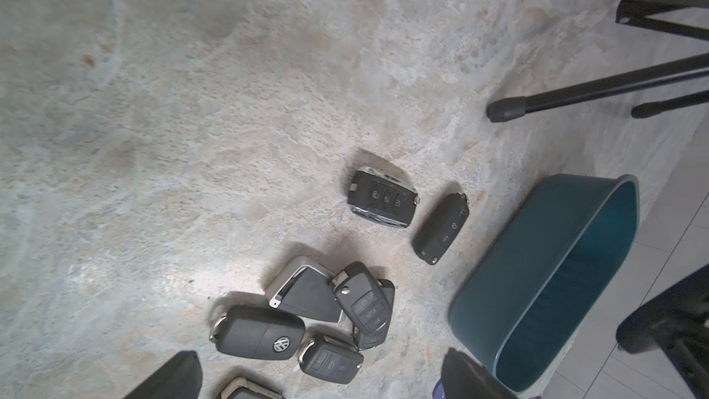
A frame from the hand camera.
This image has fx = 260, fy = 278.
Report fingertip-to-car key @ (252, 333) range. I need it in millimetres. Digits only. 102
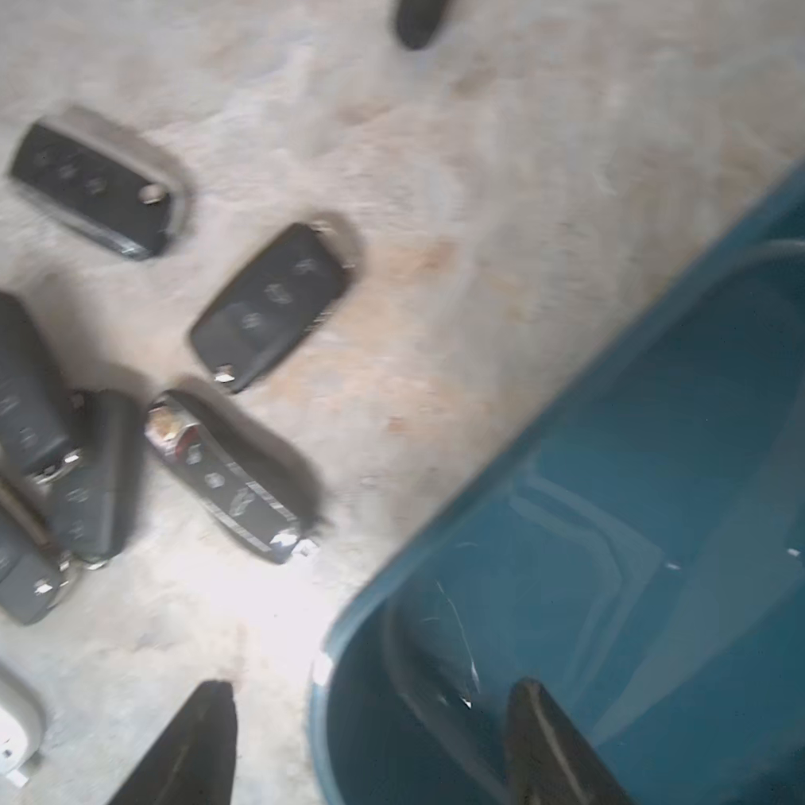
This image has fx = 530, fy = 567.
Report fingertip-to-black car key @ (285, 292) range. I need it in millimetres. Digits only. 140
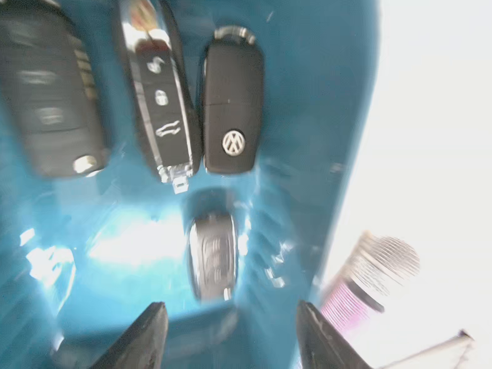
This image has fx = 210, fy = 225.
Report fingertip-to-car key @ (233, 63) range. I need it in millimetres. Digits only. 105
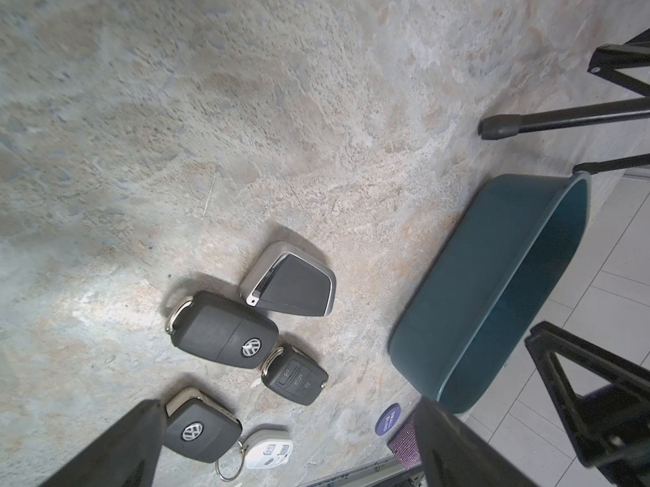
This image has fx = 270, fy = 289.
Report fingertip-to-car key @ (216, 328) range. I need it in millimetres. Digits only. 67
